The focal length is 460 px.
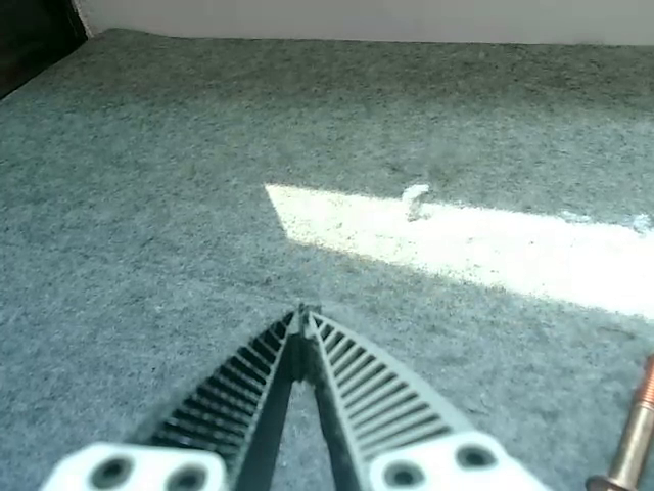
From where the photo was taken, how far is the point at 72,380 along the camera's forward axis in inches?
8.82

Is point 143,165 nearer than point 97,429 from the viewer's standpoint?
No

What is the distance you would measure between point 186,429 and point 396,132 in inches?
11.02

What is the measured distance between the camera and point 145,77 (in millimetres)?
434

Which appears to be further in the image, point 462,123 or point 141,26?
point 141,26

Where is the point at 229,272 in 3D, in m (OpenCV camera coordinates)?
(-0.054, 0.015, 0.258)

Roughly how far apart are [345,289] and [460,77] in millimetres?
223

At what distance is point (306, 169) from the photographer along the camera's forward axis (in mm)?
313

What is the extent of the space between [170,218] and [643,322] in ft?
0.861

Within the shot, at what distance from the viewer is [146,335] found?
23.7cm

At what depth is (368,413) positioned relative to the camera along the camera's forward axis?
8.7 centimetres

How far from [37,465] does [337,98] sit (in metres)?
0.302

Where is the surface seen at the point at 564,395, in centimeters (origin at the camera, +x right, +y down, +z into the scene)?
(9.8, 6.2, 19.0)

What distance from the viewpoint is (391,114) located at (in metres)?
0.344

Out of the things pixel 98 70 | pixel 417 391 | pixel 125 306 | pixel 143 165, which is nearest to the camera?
pixel 417 391

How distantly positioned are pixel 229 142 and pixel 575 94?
0.253 meters

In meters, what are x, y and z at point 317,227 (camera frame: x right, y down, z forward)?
(-0.006, -0.010, 0.273)

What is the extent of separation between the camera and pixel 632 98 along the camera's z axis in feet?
1.051

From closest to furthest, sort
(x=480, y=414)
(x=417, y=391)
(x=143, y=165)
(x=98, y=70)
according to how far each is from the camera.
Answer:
(x=417, y=391) < (x=480, y=414) < (x=143, y=165) < (x=98, y=70)

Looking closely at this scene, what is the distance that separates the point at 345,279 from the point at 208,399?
0.158 m

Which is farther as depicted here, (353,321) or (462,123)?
(462,123)

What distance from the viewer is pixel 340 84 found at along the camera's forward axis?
0.382 metres

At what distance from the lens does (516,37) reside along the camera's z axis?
391 mm
